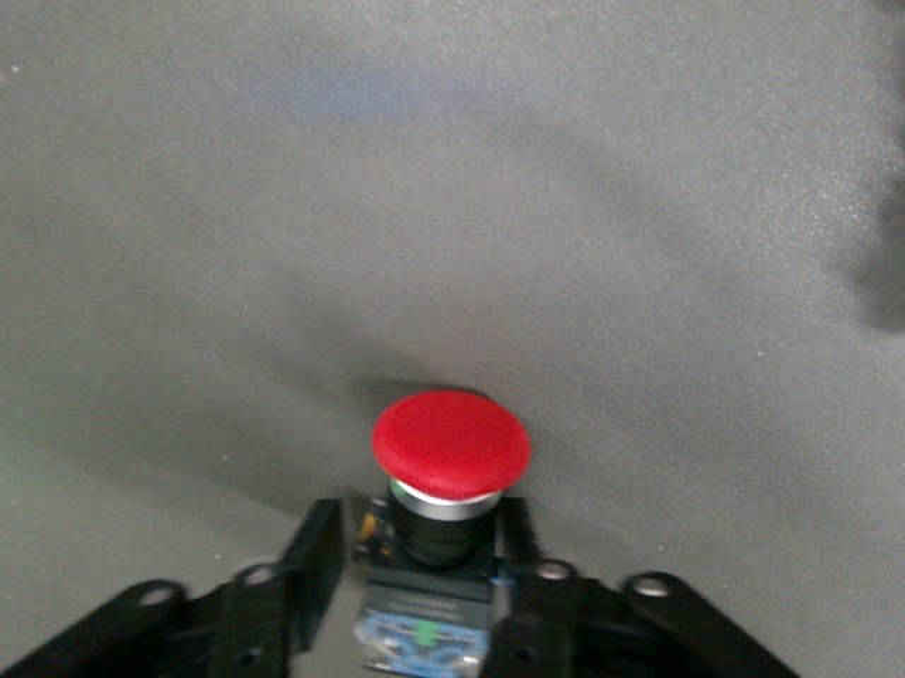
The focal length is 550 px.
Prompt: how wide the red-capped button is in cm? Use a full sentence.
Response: The red-capped button is approximately 4 cm in width.

